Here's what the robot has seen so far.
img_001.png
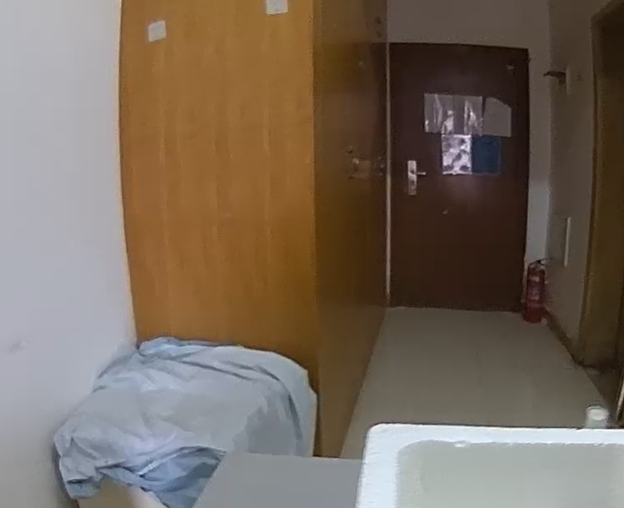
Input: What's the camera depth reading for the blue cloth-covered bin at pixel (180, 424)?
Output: ~1.1 m
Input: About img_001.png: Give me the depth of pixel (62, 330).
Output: ~1.2 m
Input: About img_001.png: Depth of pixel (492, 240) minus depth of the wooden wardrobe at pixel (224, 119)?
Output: ~2.3 m
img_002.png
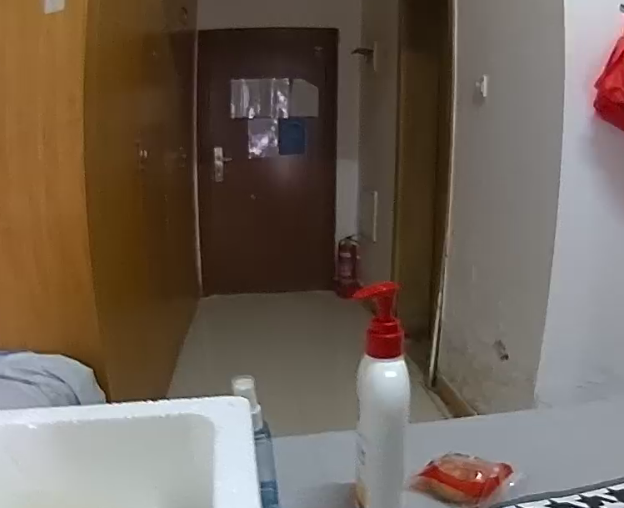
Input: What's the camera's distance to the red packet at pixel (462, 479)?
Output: ~0.4 m
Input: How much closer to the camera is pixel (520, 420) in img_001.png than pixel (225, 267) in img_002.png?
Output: 1.8 m
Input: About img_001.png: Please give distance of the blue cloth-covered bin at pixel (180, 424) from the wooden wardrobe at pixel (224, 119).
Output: ~0.8 m
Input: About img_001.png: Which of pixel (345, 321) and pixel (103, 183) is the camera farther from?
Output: pixel (345, 321)
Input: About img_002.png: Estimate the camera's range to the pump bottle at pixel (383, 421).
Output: ~0.4 m
